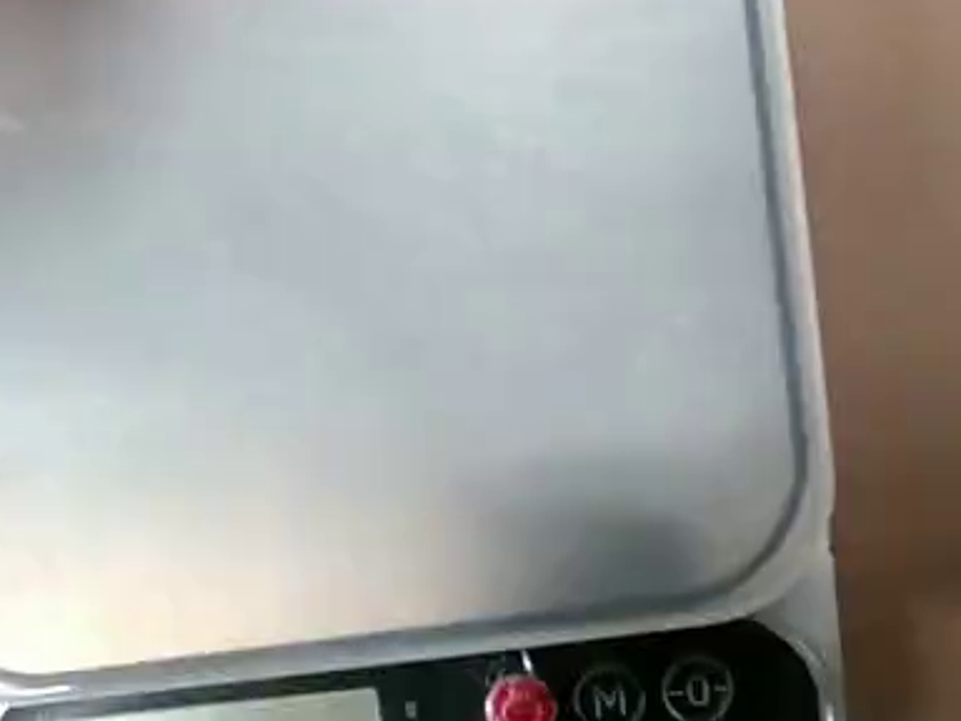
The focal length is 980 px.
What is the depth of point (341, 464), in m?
0.141
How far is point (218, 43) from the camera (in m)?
0.134
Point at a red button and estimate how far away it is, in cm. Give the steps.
Position in the image: (521, 702)
Opposite edges: (486, 703), (554, 703)
Size in the image = 554 - 486 = 68 px
Actual size ~ 1.1 cm
Depth = focal length * actual size / size in the image = 980 * 1.1 / 68 = 15.9 cm
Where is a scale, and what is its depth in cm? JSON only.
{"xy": [304, 281], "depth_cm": 13.8}
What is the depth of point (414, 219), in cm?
13.6
